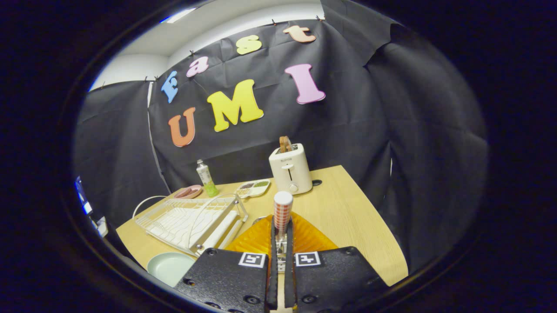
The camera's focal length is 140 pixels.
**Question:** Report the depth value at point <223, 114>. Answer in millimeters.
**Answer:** approximately 735 millimetres

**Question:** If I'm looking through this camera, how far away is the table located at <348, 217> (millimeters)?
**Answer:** approximately 273 millimetres

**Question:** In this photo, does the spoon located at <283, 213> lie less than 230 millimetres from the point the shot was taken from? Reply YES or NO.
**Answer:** YES

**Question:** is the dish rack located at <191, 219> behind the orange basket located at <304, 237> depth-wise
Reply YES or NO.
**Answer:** YES

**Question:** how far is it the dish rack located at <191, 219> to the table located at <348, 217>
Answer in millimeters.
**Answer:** approximately 499 millimetres

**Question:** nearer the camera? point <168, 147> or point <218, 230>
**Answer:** point <218, 230>

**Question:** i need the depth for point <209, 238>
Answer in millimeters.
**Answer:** approximately 272 millimetres

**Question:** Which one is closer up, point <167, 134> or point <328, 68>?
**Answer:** point <328, 68>

